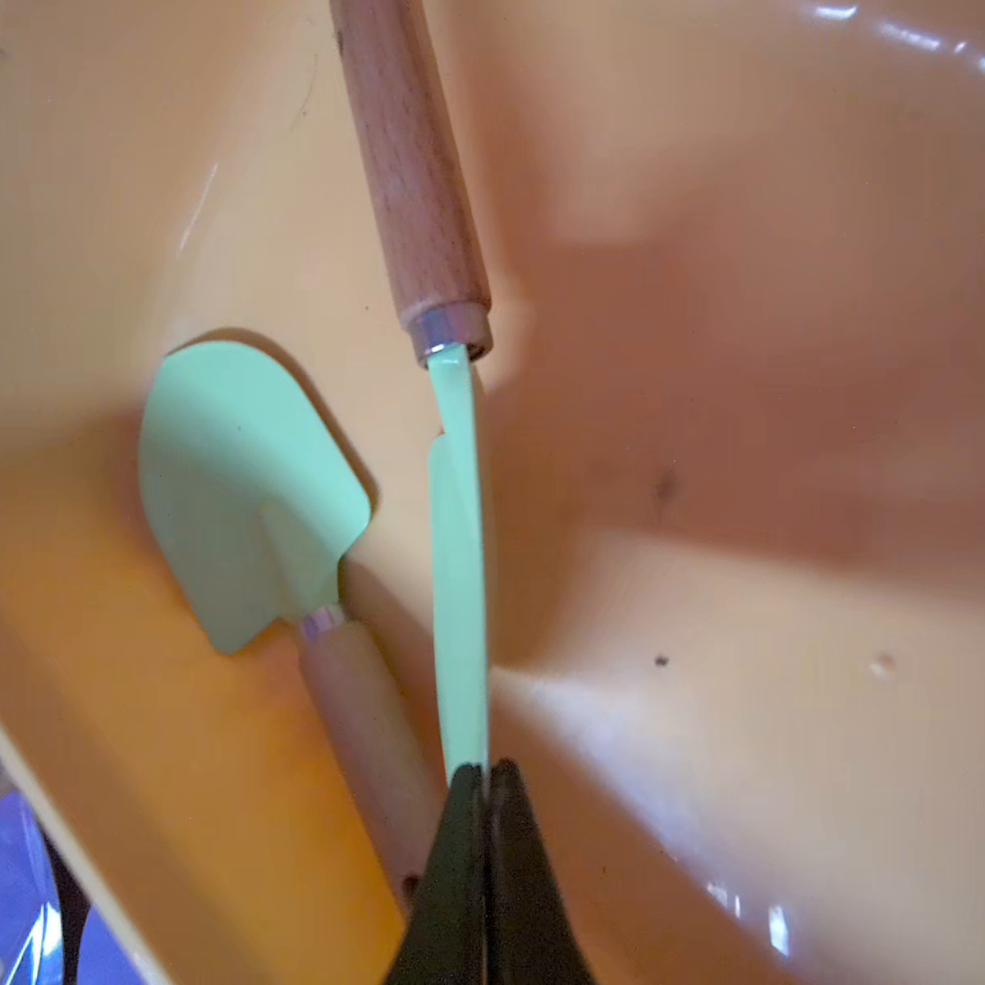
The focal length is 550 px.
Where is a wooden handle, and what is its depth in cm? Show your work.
Location: (397, 794)
Endpoints: (346, 780), (420, 748)
Apparent size = sqrt((420 - 346)^2 + (780 - 748)^2) = 81 px
Actual size ≈ 2.2 cm
Distance from the camera = focal length * actual size / apparent size = 550 * 2.2 / 81 = 14.9 cm
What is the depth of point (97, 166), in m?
0.157
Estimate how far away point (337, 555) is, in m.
0.171
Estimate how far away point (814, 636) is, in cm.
12.4
